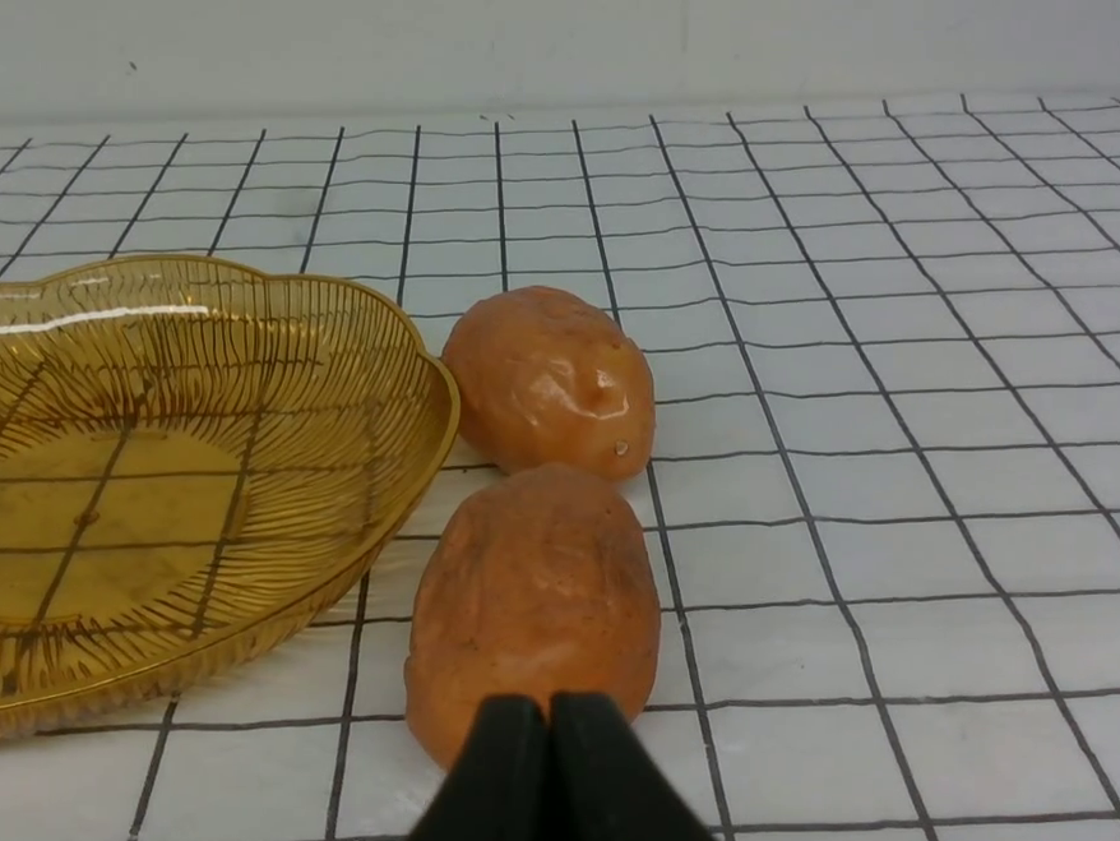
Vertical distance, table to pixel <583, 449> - 0.029 m
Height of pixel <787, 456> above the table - 0.000 m
